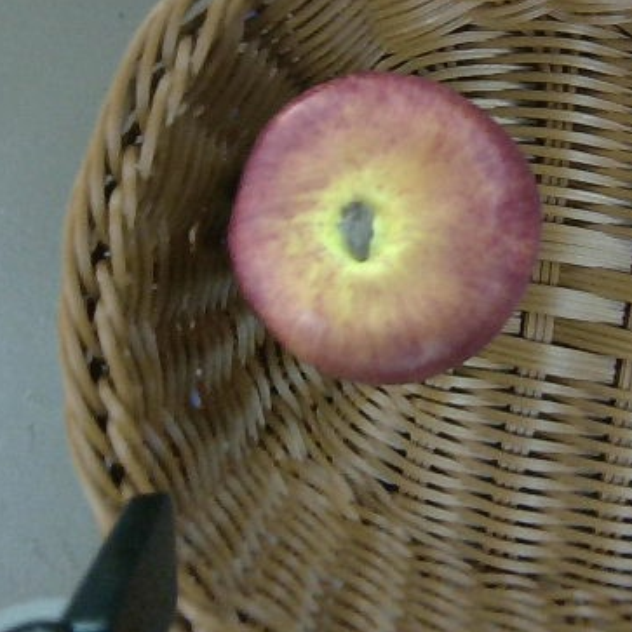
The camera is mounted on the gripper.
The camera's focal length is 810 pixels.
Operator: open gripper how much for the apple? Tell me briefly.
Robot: The span of the apple from edge to edge is 2.6 in.
